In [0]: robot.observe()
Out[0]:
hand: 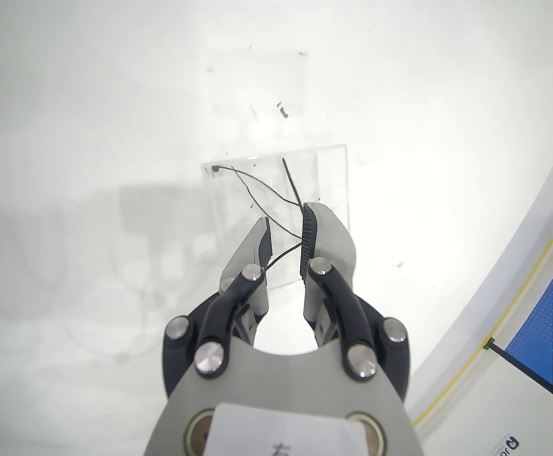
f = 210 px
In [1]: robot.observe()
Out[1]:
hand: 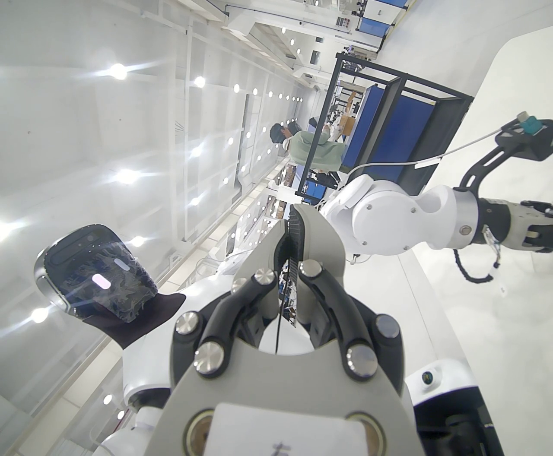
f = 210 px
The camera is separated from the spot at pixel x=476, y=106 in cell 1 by 20.8 inches.
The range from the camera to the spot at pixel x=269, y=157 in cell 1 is 261.3 inches.
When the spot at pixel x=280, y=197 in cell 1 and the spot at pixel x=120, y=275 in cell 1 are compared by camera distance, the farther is the spot at pixel x=280, y=197 in cell 1.
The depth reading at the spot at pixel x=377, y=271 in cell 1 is 90.9 inches.
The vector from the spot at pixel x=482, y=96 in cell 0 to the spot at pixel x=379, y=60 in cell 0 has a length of 5.8 inches.
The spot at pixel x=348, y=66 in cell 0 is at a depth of 6.2 inches.
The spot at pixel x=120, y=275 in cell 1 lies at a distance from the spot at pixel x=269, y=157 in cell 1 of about 259.4 inches.
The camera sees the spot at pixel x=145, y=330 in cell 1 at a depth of 16.3 inches.
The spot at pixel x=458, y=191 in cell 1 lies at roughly 9.0 inches from the camera.
